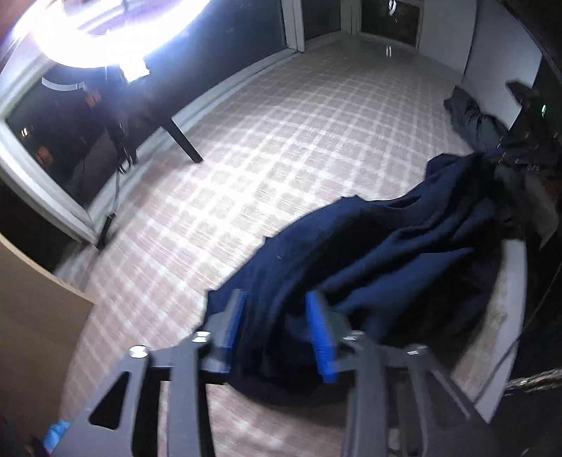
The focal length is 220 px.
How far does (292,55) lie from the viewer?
47.9 centimetres

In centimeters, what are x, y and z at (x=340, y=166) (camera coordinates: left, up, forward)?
(-8.3, 9.4, 27.5)

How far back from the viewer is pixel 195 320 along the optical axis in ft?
0.67

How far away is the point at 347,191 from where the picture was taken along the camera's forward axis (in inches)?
10.11

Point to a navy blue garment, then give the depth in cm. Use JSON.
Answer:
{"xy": [368, 260], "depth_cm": 13.2}

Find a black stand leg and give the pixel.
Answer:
[183, 141]

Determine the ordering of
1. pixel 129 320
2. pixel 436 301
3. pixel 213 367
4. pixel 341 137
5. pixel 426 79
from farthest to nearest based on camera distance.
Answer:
pixel 426 79, pixel 341 137, pixel 129 320, pixel 436 301, pixel 213 367

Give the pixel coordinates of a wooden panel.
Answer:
[32, 299]

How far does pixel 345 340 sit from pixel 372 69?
0.66m

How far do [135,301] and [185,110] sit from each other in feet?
1.23

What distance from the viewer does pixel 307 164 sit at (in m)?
0.28

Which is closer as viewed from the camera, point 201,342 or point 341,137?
point 201,342

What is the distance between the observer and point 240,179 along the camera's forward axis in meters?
0.28

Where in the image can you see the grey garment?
(470, 120)

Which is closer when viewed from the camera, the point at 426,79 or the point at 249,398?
the point at 249,398

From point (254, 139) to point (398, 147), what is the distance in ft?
0.76

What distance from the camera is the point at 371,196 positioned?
0.25 metres

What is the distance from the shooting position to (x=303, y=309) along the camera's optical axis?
12.3 centimetres

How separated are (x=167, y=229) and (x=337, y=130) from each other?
292 millimetres

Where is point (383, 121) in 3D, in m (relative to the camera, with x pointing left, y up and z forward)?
(-0.186, 0.204, 0.317)

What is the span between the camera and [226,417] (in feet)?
0.52
